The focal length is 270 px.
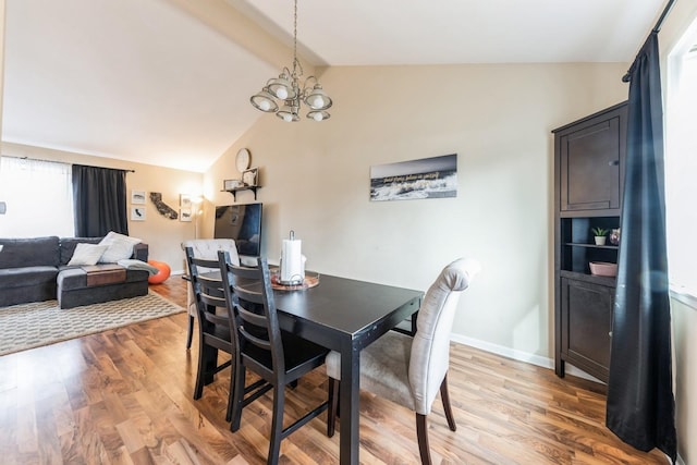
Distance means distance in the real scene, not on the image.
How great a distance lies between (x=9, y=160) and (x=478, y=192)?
21.2 feet

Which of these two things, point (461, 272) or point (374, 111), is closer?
point (461, 272)

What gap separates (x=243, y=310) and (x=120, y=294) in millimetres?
3614

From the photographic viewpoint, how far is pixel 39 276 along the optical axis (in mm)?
3578

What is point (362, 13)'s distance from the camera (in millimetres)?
2113

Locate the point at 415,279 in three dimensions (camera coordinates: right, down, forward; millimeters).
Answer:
(698, 488, 2816)

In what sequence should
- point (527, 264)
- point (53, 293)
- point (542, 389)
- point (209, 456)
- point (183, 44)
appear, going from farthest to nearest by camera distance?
point (53, 293)
point (183, 44)
point (527, 264)
point (542, 389)
point (209, 456)

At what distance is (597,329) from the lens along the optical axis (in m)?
1.80

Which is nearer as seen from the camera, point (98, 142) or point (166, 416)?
point (166, 416)

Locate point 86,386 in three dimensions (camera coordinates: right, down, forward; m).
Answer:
(-1.82, 1.07, 1.88)

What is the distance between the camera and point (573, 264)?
6.72 feet

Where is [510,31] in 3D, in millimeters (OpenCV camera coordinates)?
(1130, -1408, 1890)

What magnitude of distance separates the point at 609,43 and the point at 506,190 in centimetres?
109

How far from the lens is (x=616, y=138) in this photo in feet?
5.54

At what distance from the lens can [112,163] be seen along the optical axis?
192 inches

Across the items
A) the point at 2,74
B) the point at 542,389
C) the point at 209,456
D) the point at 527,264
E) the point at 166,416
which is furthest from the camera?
the point at 527,264

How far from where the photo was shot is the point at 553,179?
210cm

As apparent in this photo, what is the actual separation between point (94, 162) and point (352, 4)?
17.1ft

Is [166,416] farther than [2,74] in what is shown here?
Yes

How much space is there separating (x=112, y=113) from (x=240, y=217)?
2181 mm

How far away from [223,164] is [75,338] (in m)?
3.67

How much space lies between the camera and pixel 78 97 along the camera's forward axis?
339 centimetres

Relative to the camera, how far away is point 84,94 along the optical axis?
336 cm
